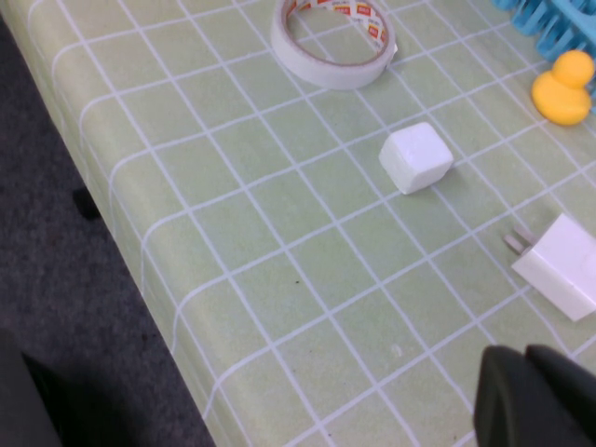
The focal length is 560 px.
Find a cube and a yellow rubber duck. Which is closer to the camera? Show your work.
Cube: pixel (414, 157), depth ≈ 37.1 cm
Yellow rubber duck: pixel (560, 93), depth ≈ 44.4 cm
Depths: 37.1 < 44.4
Answer: cube
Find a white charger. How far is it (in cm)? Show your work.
Pixel: (557, 263)
Edge pixels: (536, 288), (586, 231)
Size in the image = √((586 - 536)² + (288 - 231)²) = 76 px
True size ≈ 4.9 cm
Depth = focal length × true size / size in the image = 560 × 4.9 / 76 = 36.1 cm
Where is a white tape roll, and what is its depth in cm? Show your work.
Pixel: (330, 74)
Edge pixels: (272, 44), (395, 44)
Size in the image = 395 - 272 = 123 px
True size ≈ 9.5 cm
Depth = focal length × true size / size in the image = 560 × 9.5 / 123 = 43.3 cm
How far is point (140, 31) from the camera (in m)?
0.41
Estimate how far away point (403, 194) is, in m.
0.39
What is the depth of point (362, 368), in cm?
32.2
